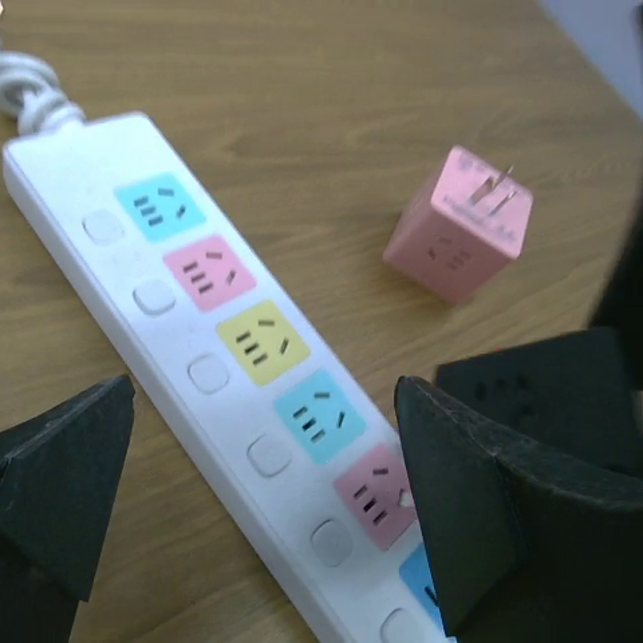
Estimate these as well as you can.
**Which sits nearest the claw tips: the power strip at (291, 445) or the pink cube at (461, 228)?**
power strip

